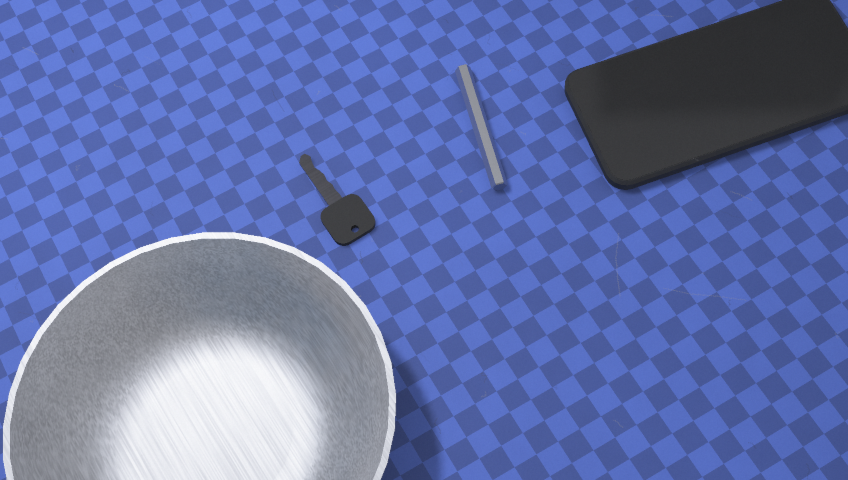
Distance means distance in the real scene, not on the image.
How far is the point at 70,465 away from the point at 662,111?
1.098 ft

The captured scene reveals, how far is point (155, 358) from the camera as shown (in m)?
0.568

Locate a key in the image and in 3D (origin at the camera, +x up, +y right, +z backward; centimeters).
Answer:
(339,208), at (1.6, -4.3, -60.0)

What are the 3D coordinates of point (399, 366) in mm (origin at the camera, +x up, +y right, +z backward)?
(-60, -12, -565)

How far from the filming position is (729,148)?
1.954 feet

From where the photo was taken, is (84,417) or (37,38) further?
(37,38)

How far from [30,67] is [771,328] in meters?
0.414

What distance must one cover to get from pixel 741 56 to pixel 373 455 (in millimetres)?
284

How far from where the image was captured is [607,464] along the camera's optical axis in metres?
0.539

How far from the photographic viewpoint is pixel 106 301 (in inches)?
21.96

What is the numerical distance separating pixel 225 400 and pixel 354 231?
0.106 m

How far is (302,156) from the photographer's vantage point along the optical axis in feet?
2.016

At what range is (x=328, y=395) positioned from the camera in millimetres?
552

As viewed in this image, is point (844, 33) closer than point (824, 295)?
No

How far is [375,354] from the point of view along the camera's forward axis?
0.531 m

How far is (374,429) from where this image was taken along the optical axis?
20.64 inches

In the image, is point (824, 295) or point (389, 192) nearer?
point (824, 295)

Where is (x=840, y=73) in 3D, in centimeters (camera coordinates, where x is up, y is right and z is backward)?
(8.5, 21.4, -60.9)
